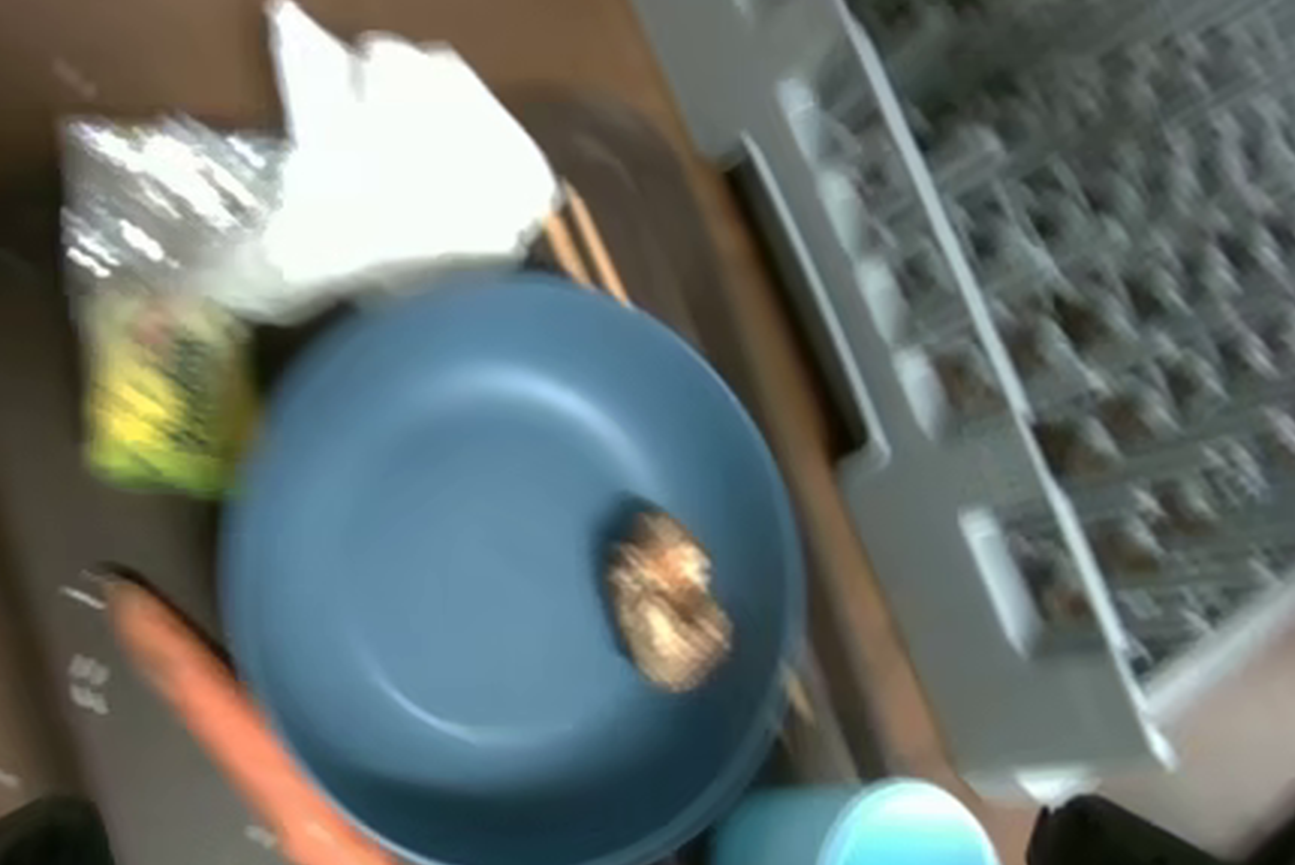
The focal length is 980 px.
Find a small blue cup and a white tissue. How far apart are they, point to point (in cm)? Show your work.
Small blue cup: at (835, 845), depth ≈ 32.8 cm
White tissue: at (414, 179), depth ≈ 35.3 cm
Gap in the image plane ≈ 27.4 cm
Depth gap = 35.3 - 32.8 = 2.5 cm
Straight-line distance = √(gap in the image plane² + depth gap²) = √(27.4² + 2.5²) = 27.5 cm
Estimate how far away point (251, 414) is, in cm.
33.8
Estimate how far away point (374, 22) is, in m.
0.40
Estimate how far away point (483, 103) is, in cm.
36.4
